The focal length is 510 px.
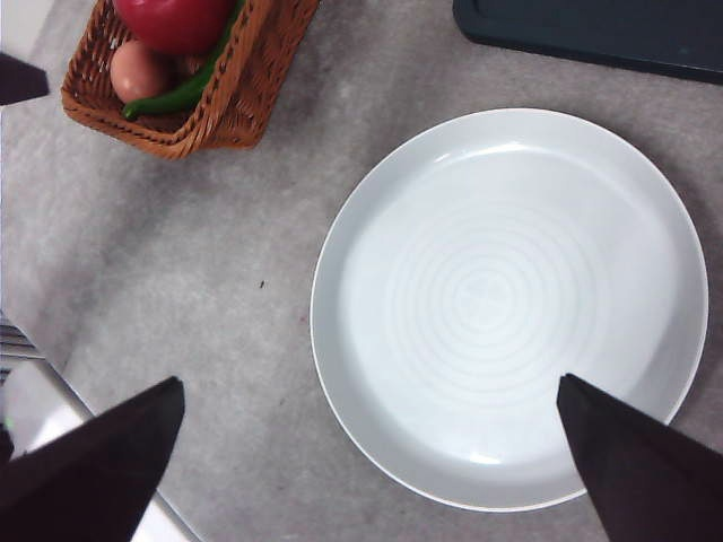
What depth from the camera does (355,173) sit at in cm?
31.3

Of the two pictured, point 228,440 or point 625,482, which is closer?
point 625,482

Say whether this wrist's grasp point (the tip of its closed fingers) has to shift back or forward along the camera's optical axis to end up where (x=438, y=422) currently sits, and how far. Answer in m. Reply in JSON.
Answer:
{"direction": "forward", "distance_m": 0.123}

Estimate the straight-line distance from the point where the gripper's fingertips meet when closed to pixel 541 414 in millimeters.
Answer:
129

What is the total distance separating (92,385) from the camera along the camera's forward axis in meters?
0.397

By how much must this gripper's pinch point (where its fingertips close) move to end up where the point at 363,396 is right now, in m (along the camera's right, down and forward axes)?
(-0.005, 0.037, 0.142)

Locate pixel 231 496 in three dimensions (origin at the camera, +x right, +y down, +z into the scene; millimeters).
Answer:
(-83, 135, 305)

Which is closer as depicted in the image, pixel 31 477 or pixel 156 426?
pixel 31 477

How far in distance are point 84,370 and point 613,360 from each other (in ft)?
1.257

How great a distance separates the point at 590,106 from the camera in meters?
0.248

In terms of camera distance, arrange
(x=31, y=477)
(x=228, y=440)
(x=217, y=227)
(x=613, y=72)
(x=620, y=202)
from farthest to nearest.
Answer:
(x=217, y=227), (x=228, y=440), (x=613, y=72), (x=620, y=202), (x=31, y=477)

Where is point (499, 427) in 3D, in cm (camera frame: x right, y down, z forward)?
(5.8, 7.2, 23.1)

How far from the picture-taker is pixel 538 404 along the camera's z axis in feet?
0.739

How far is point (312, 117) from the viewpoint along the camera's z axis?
343 mm

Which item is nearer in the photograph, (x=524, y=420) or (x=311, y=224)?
(x=524, y=420)

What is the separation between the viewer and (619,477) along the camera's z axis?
9.7 centimetres

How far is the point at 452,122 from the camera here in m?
0.264

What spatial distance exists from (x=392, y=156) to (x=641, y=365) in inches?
6.16

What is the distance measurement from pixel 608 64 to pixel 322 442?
0.243 meters

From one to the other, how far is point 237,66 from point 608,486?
0.941ft

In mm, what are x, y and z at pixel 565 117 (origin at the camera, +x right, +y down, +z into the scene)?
(89, -69, 233)

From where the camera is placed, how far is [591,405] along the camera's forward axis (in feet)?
0.342

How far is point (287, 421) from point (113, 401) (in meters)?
0.164

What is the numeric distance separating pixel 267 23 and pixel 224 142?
0.264ft

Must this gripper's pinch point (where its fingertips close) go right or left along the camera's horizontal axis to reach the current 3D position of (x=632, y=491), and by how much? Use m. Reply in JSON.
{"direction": "right", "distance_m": 0.047}

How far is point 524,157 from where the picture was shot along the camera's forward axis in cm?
25.2

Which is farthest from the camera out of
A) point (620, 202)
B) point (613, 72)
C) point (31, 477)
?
point (613, 72)
